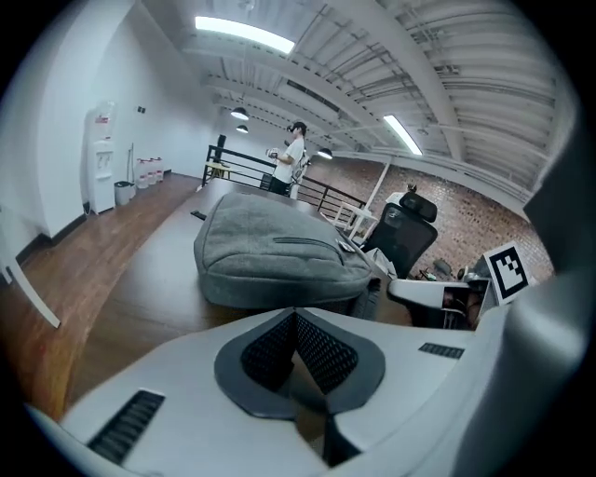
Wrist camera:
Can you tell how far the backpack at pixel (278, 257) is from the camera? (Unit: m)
0.22 m
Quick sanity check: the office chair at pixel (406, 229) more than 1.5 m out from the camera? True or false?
false
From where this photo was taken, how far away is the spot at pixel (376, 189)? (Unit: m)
3.61 m
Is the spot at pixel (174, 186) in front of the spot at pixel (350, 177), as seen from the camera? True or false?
true
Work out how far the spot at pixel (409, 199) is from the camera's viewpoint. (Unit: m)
1.01 m
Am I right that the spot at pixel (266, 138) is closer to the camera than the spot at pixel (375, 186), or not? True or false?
false
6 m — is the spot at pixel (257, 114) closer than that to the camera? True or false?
true
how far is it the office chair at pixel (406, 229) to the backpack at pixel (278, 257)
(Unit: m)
1.26 m
